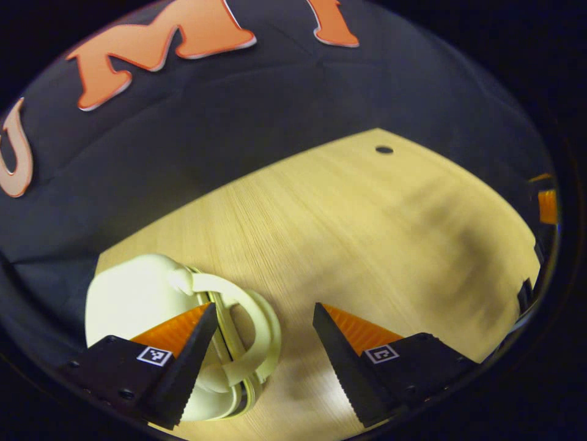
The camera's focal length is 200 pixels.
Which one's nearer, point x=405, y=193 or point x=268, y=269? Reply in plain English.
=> Depth-wise, of point x=405, y=193 and point x=268, y=269, the nearer is point x=268, y=269.
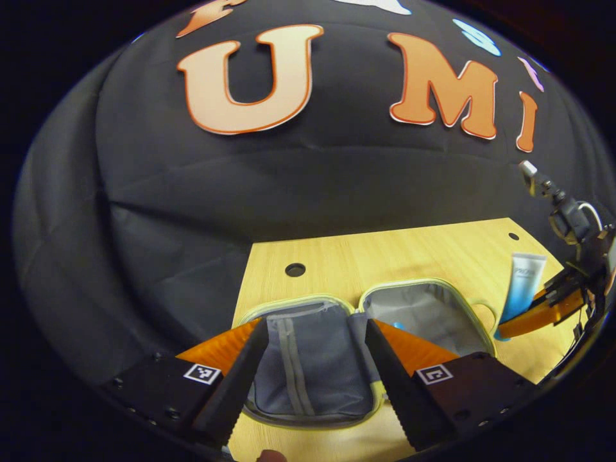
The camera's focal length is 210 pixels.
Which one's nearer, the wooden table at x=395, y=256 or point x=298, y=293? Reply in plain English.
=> Depth-wise, of the wooden table at x=395, y=256 and point x=298, y=293, the nearer is point x=298, y=293.
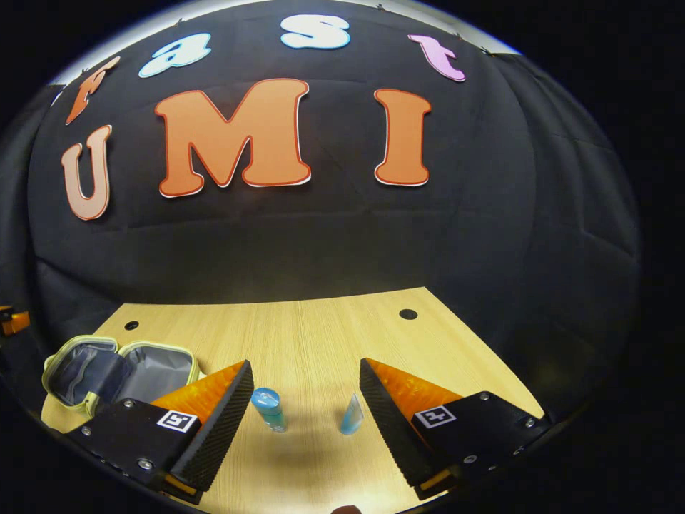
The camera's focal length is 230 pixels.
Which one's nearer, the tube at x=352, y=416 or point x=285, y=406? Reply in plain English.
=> Depth-wise, of the tube at x=352, y=416 and point x=285, y=406, the nearer is the tube at x=352, y=416.
